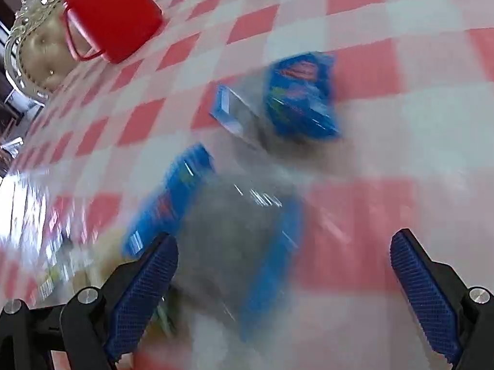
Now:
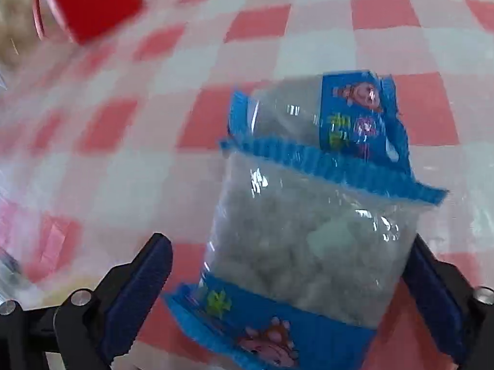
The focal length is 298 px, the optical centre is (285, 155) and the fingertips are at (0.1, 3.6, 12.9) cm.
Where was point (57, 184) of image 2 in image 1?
[96, 179]
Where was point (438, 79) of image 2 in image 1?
[392, 43]
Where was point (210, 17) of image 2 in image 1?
[217, 24]
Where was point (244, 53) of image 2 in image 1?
[240, 50]
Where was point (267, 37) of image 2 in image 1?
[259, 34]
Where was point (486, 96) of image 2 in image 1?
[435, 49]
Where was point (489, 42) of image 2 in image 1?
[449, 3]
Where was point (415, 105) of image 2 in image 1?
[368, 66]
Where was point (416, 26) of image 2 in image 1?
[380, 2]
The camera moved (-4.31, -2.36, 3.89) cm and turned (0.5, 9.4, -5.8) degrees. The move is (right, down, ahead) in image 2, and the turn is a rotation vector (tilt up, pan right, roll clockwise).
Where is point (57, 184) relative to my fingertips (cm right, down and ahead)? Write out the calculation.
In image 1: (96, 179)
Lens distortion: too large to triangulate
Depth by eye ≈ 19.0 cm
Right of the camera ≈ -18.6 cm
Down from the camera ≈ 2.4 cm
From the fingertips = (right, down, depth) - fingertips = (-18.6, 2.4, 19.0) - (0.1, 3.6, 12.9) = (-18.7, -1.2, 6.1) cm
Between the fingers? no
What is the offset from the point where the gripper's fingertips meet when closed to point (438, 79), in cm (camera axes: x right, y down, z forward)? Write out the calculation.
In image 1: (392, 43)
Lens distortion: large, but it has little effect on this depth
Corrected for the turn = (392, 43) rotated by (-0.5, -9.4, 5.8) degrees = (349, 59)
Disparity in x = 349 - 438 = -89 px
Pixels from centre = 349 - 285 = 64 px
Depth = (focal length · move right - pixels from centre · move ahead) / disparity = (298 · (-4.31) - 64 · 3.89) / (-89) = (-1284.38 - 248.96) / (-89) = -1533.34 / (-89) = 17.2 cm
Right of the camera ≈ 10.0 cm
Down from the camera ≈ -5.0 cm
From the fingertips = (right, down, depth) - fingertips = (10.0, -5.0, 17.2) - (0.1, 3.6, 12.9) = (9.9, -8.6, 4.3) cm
Between the fingers? no
